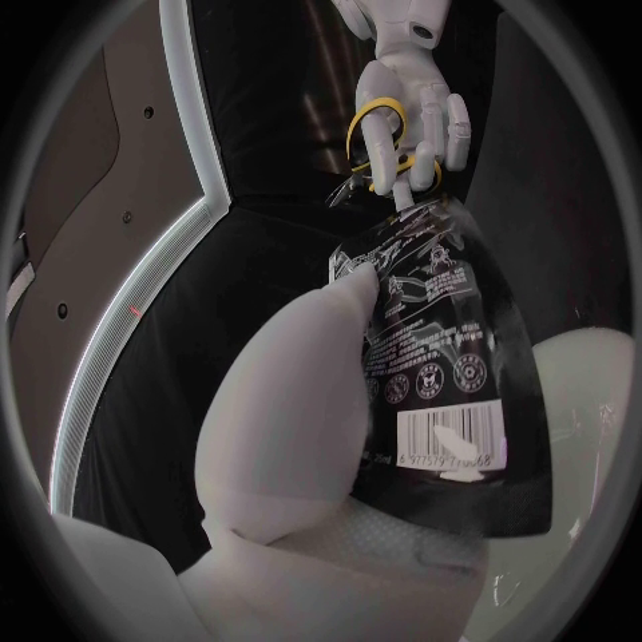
Question: Find the distance between pixel (183,353) and the camera. I need it in millimetres. Roughly is fine. Just the number.
Answer: 737

Question: Pixel (242,187) further away than pixel (191,191)? Reply YES or NO.
Answer: YES

Question: Is pixel (185,436) less than 900 mm from the camera? Reply YES or NO.
Answer: YES

Question: Please tell me the depth of pixel (274,269) as seen from the camera. I need it in millimetres. Roughly is fine. Just the number.
Answer: 929

